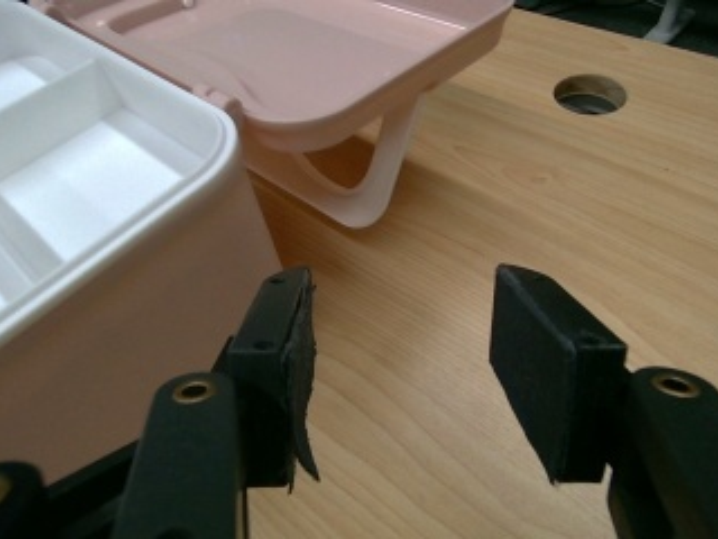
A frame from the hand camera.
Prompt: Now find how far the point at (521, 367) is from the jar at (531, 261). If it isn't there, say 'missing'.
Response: missing

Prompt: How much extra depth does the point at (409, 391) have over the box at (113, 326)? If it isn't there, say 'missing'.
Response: 3.5in

